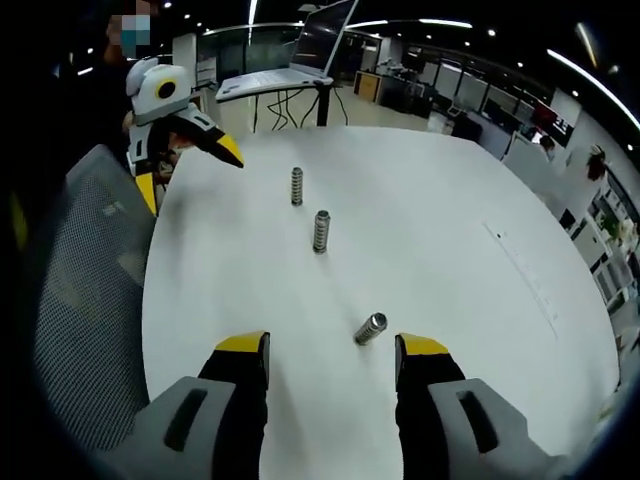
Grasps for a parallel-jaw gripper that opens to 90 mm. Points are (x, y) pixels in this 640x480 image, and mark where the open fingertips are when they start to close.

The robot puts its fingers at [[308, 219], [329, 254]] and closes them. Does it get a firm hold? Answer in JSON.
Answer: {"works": true}

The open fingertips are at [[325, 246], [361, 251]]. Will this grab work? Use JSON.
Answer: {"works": false, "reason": "finger_hits_object"}

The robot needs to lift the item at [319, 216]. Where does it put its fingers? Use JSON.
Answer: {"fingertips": [[304, 232], [338, 237]]}

